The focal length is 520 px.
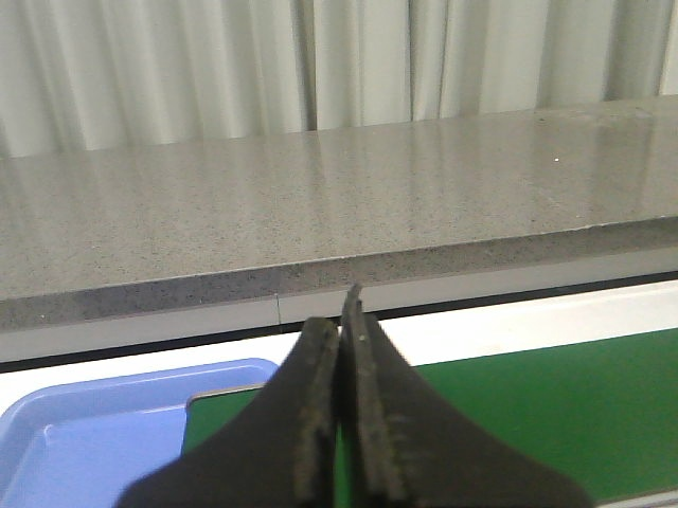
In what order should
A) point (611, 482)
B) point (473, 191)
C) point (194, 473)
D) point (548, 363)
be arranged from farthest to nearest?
point (473, 191) → point (548, 363) → point (611, 482) → point (194, 473)

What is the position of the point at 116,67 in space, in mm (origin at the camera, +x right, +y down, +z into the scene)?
(-474, -346, 1108)

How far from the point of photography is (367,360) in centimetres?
9.4

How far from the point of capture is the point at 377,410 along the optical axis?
7.8cm

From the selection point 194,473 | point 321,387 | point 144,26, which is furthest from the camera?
point 144,26

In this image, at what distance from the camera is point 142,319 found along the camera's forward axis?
23.36 inches

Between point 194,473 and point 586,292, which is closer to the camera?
point 194,473

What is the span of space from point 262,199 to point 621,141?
63.5 centimetres

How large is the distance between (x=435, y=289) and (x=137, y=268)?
0.354 m

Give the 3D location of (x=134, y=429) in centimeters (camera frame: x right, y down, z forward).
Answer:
(-19.6, 18.9, 49.8)

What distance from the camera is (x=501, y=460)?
0.065 m

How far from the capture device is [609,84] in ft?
4.103

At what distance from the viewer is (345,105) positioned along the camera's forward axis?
119.7cm

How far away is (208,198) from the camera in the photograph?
2.667 feet

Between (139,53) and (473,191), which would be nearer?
(473,191)

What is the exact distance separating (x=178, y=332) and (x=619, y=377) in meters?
0.454

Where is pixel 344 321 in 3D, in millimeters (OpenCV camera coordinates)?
(1, 21, 119)

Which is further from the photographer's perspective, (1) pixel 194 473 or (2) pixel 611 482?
(2) pixel 611 482

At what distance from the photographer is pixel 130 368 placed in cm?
58.2

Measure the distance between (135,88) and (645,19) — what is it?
45.14 inches

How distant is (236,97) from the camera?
3.733 ft

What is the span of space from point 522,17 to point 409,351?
0.890 m

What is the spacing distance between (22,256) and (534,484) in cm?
72.5
